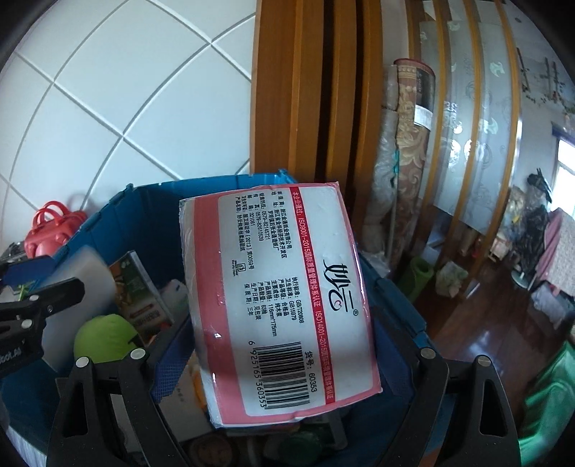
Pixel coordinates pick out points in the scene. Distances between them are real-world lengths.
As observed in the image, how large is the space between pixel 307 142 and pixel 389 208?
47.3cm

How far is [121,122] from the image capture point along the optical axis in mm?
465

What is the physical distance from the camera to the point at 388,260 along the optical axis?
3.270 ft

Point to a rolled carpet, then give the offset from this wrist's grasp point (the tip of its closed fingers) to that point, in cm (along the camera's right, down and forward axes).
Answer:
[405, 179], offset (53.1, -32.1, 70.0)

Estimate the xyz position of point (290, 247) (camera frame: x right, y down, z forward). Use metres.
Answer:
(0.003, 0.001, 0.098)

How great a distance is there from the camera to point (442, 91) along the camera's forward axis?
0.659m

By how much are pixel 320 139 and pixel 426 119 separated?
533mm

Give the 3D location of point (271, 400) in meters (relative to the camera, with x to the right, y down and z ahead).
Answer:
(-0.005, 0.066, 0.078)

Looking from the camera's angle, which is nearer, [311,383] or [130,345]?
[311,383]

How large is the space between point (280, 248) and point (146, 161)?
690 mm

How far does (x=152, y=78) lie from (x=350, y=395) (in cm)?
79.8

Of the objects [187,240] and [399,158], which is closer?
[187,240]

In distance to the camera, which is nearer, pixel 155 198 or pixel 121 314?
pixel 121 314

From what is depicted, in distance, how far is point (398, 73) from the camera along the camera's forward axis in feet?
2.081

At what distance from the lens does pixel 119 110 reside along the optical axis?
442 mm

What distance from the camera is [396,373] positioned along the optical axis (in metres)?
0.068

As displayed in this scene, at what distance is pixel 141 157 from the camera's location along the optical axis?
1.814ft

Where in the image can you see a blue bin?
[108,223]

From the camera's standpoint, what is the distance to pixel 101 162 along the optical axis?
49.1 cm

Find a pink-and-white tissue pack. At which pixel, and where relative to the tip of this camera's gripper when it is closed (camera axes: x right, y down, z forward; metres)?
[284, 301], offset (-0.001, -0.013, -0.038)
